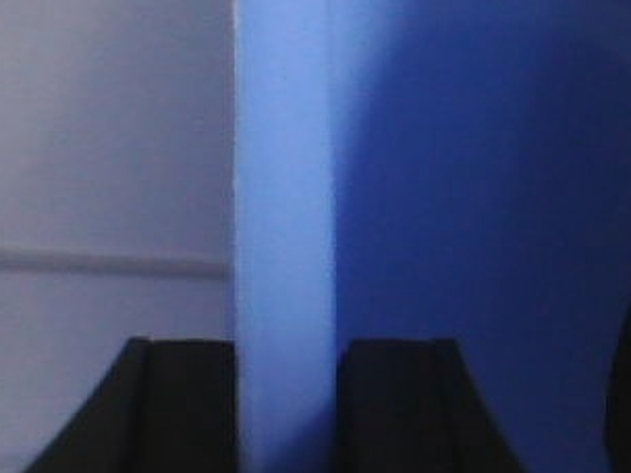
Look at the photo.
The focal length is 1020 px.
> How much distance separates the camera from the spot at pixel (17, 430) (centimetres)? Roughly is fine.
20 centimetres
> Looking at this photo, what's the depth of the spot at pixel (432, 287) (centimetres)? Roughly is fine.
20 centimetres
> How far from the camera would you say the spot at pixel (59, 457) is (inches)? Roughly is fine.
3 inches
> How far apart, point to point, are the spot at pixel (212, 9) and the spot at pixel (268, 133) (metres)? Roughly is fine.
0.13 metres
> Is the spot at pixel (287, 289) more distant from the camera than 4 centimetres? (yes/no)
Yes
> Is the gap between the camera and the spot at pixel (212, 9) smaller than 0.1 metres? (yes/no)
No
